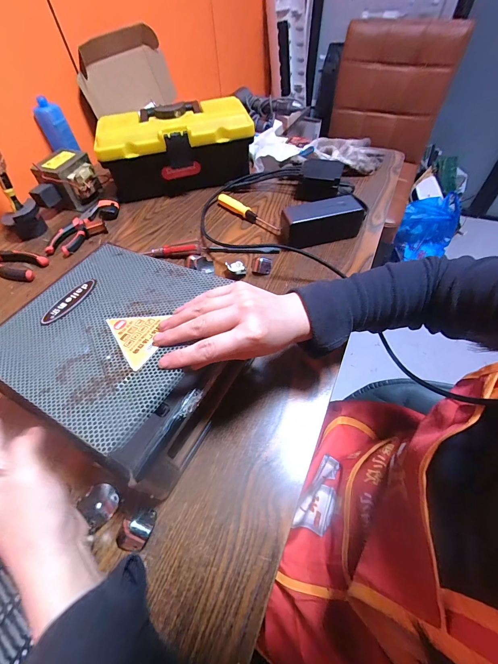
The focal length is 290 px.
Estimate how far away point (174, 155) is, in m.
0.559
